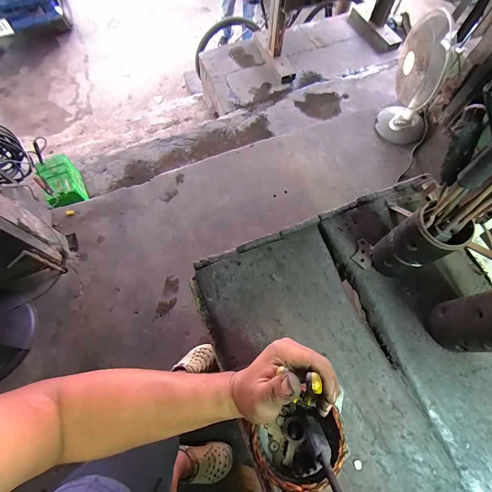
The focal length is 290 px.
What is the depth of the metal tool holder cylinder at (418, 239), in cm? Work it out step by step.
Edge pixels: (372, 266), (472, 221)
Real size: about 18.9 cm
Apparent size = sqrt((472 - 372)^2 + (266 - 221)^2) = 110 px
Depth = focal length * real size / apparent size = 290 * 18.9 / 110 = 49.8 cm
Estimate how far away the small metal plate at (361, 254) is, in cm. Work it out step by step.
Edge pixels: (368, 242), (359, 266)
Real size: about 5.1 cm
Apparent size = sqrt((368 - 359)^2 + (266 - 242)^2) = 26 px
Depth = focal length * real size / apparent size = 290 * 5.1 / 26 = 56.9 cm
